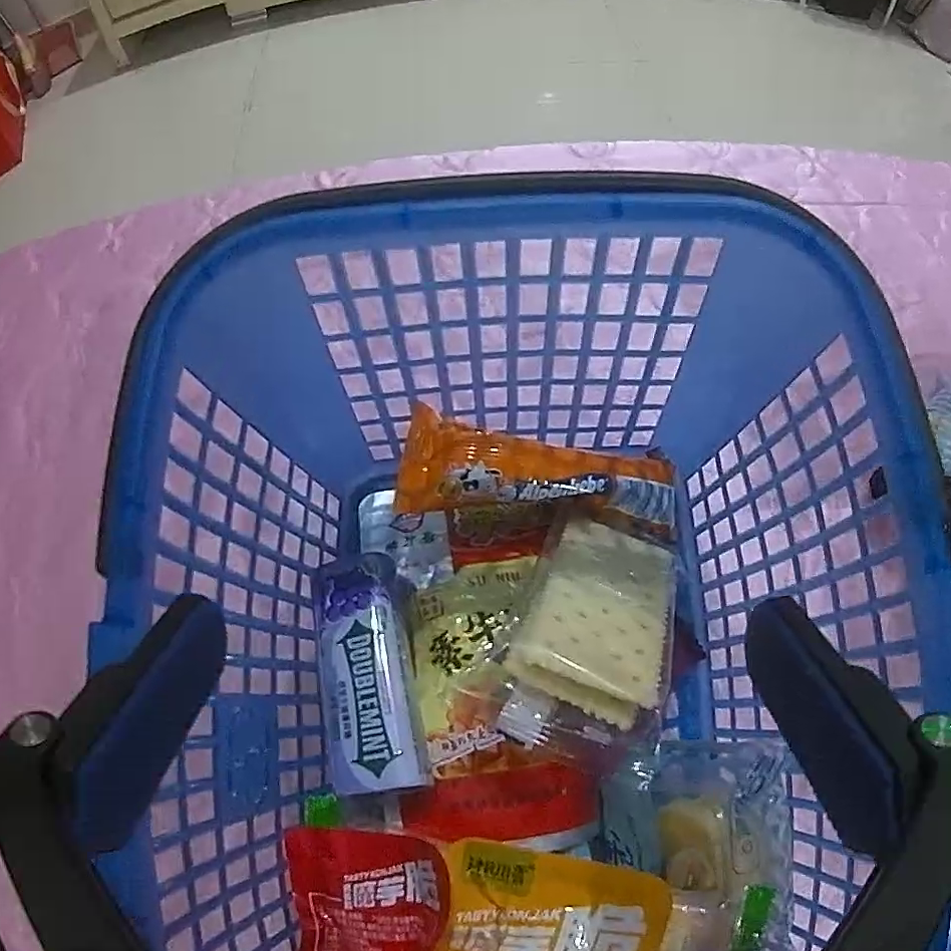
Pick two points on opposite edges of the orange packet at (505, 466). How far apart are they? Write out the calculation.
Actual span: about 10.0 cm
Opposite edges: (402, 457), (673, 483)
Span in the image = sqrt((673 - 402)^2 + (483 - 457)^2) = 272 px
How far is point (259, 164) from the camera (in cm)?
94.5
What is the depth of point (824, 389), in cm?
14.3
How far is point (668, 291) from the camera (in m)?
0.16
